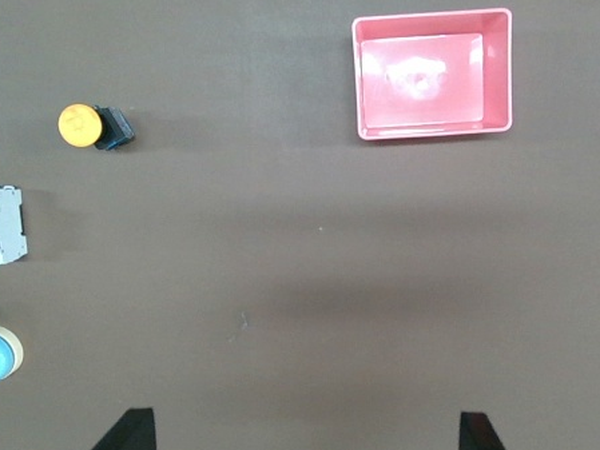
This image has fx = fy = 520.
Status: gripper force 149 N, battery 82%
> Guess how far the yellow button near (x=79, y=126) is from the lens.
49.4 centimeters
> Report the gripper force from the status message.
149 N
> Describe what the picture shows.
A grey-brown surface seen from above holds a pink rectangular bin, a dark object with a round yellow top, and two partly visible objects at the left edge, with dark gripper tips at the bottom.
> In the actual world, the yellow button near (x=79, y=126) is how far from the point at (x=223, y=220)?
16.9 centimeters
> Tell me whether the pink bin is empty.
Yes, the pink bin is empty.
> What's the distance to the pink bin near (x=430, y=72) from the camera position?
52.7 centimeters
